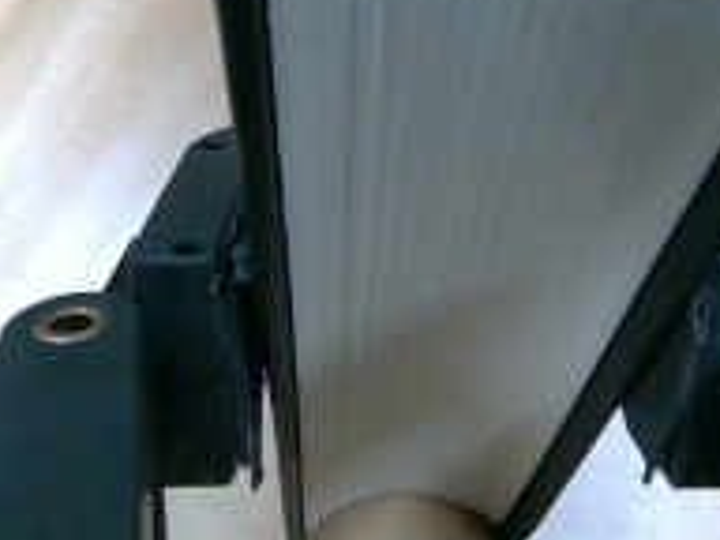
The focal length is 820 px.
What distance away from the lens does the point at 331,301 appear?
0.257ft

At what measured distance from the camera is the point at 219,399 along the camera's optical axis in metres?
0.082

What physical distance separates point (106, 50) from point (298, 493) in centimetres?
13.4

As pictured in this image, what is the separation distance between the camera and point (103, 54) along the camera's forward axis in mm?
196

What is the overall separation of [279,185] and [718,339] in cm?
4.6

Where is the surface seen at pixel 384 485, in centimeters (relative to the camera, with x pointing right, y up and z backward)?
(0.4, -3.3, -12.8)

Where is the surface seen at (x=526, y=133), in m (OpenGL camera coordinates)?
(0.012, 0.010, -0.060)

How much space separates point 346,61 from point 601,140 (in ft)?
0.066

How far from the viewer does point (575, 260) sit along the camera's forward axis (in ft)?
0.236

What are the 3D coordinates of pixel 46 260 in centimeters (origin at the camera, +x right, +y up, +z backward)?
(-6.2, 0.2, -16.2)

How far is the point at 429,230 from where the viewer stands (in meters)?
0.070

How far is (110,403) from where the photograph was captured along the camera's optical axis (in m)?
0.064

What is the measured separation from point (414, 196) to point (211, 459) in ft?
0.122

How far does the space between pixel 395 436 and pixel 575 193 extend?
0.047 metres

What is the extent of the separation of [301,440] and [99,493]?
1.80 inches

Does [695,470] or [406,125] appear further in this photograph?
[695,470]

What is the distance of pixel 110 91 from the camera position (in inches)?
7.44

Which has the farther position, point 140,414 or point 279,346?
point 279,346

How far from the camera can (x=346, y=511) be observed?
137 mm

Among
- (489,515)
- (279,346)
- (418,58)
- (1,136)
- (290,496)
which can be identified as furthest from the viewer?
(1,136)

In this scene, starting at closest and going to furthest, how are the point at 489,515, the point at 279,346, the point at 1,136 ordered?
1. the point at 279,346
2. the point at 489,515
3. the point at 1,136

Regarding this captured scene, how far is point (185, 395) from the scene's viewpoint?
3.25 inches
